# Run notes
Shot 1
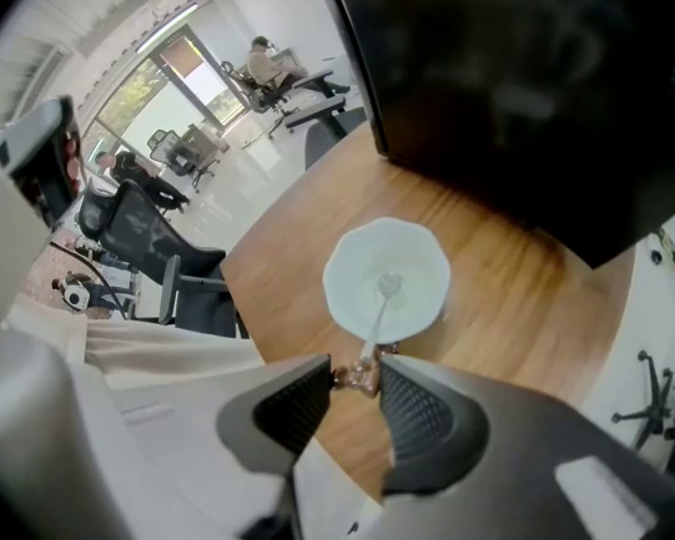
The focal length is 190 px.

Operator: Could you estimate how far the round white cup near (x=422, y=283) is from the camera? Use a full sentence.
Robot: From where the picture was taken, the round white cup near (x=422, y=283) is about 14.0 cm away.
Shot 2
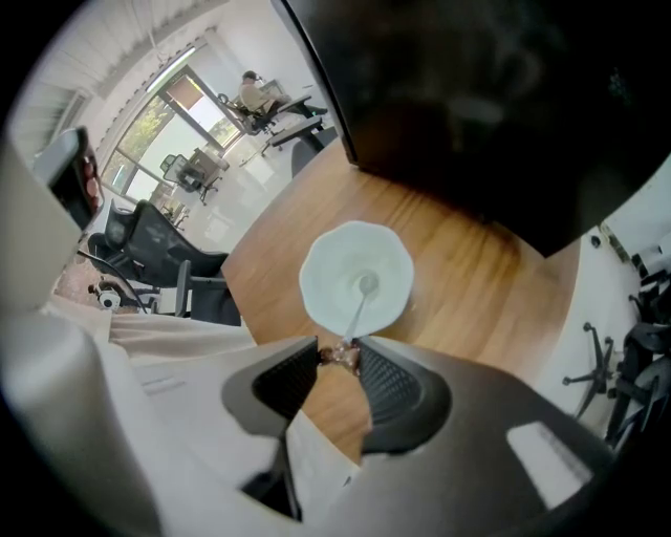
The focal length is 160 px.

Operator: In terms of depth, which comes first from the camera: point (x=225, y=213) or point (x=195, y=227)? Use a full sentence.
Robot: In the depth comparison of point (x=225, y=213) and point (x=195, y=227), the closer one is point (x=225, y=213).
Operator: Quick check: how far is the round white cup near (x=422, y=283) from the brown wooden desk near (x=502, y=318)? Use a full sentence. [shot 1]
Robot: As the crow flies, the round white cup near (x=422, y=283) to the brown wooden desk near (x=502, y=318) is 12.2 cm.
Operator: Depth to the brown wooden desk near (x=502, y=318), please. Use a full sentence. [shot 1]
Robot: Relative to the camera, the brown wooden desk near (x=502, y=318) sits at a depth of 15.8 cm.
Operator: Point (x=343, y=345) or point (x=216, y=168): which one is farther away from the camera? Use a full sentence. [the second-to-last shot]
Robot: Between point (x=216, y=168) and point (x=343, y=345), the one that lies farther from the camera is point (x=216, y=168).
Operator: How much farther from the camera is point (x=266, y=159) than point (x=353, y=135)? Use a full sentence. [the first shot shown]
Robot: From the camera, point (x=266, y=159) is more distant than point (x=353, y=135) by 172.8 cm.
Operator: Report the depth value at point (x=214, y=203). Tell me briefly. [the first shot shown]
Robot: The distance between the lens and point (x=214, y=203) is 229.5 cm.
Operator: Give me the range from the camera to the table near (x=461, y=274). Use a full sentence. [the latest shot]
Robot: The table near (x=461, y=274) appears at a camera distance of 17.3 cm.
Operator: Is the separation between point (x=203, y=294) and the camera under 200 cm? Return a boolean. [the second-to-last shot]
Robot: True
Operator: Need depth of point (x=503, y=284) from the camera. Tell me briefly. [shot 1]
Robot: Point (x=503, y=284) has a depth from the camera of 16.8 cm.
